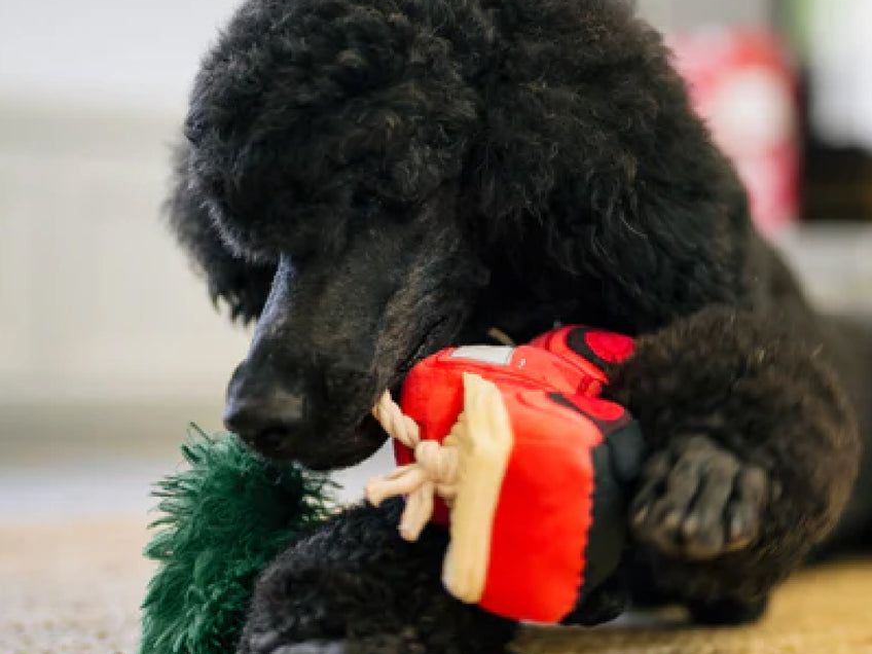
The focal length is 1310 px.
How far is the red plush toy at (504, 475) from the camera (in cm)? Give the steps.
Edge pixels: (555, 328), (555, 625)
Actual size ≈ 15.5 cm
Size in pixels = 625 − 328 = 297 px
Depth = focal length × actual size ÷ size in pixels = 1310 × 15.5 ÷ 297 = 68.4 cm
